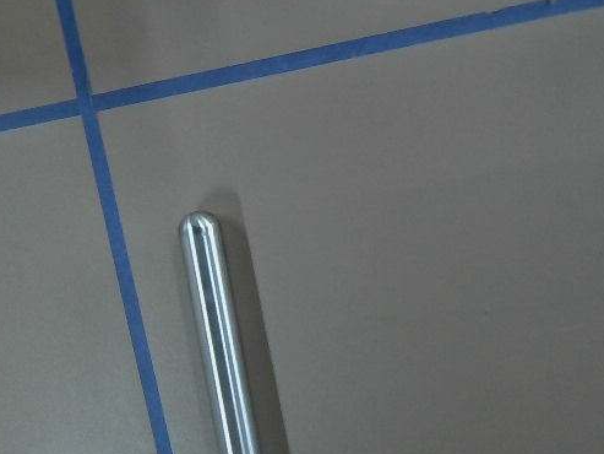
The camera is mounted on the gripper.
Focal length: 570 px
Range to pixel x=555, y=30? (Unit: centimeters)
Depth: 28.9 centimeters.
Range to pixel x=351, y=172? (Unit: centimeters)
Depth: 31.6 centimeters.
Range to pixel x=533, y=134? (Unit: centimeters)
Depth: 29.8 centimeters.
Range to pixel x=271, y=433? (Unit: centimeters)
Depth: 34.5 centimeters.
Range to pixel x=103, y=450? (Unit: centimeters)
Depth: 36.4 centimeters.
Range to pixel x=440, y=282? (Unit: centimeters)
Depth: 31.6 centimeters.
